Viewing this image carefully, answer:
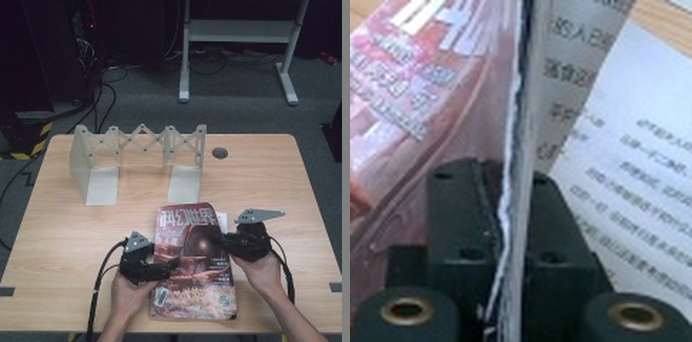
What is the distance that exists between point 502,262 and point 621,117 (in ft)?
0.497

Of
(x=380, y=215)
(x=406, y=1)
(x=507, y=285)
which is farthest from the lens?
(x=406, y=1)

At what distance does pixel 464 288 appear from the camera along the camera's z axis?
0.081 metres

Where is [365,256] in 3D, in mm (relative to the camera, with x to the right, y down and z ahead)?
(-44, 24, 172)

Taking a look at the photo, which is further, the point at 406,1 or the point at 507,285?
the point at 406,1

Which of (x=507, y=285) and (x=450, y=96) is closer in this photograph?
(x=507, y=285)

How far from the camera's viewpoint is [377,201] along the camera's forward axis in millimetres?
175

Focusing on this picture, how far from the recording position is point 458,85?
17.9 cm

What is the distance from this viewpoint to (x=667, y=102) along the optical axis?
22.3 centimetres

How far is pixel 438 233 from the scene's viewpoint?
8.8 centimetres

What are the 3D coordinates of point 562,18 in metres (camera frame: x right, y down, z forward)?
(0.007, -0.026, 0.109)

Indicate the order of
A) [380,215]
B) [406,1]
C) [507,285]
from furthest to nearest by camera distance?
1. [406,1]
2. [380,215]
3. [507,285]

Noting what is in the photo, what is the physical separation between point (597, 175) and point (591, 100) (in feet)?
0.109

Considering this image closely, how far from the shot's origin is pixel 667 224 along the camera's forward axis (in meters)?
0.194

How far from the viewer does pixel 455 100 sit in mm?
178

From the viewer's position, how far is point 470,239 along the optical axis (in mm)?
87

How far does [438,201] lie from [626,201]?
113 mm

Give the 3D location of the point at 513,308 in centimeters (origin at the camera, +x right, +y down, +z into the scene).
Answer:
(-0.1, 1.6, 7.5)

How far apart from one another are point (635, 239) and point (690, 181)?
0.026 m

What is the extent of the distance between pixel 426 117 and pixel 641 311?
0.114 meters

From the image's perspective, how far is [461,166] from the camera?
0.124 metres

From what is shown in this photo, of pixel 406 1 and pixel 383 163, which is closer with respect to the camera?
pixel 383 163
